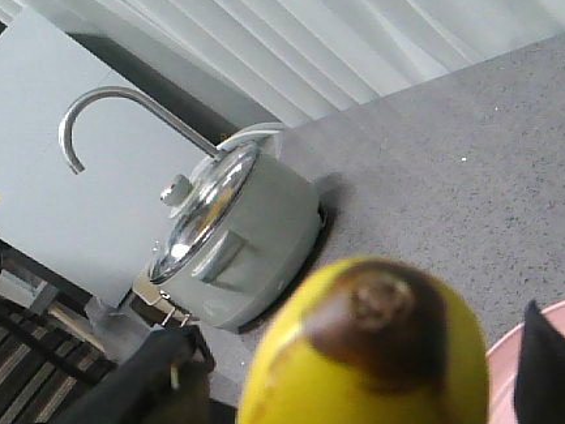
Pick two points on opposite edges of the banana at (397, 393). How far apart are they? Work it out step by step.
Physical size ≈ 3.1 cm
Edge pixels: (243, 393), (487, 393)
Size in the image = 487 - 243 = 244 px
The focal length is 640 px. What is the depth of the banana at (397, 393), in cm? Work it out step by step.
Distance = focal length * physical size / size in the image = 640 * 3.1 / 244 = 8.1 cm
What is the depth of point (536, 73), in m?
0.688
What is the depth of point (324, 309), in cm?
7.6
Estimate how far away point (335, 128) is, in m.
1.147
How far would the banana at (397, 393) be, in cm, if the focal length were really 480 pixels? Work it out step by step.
Distance = focal length * physical size / size in the image = 480 * 3.1 / 244 = 6.1 cm
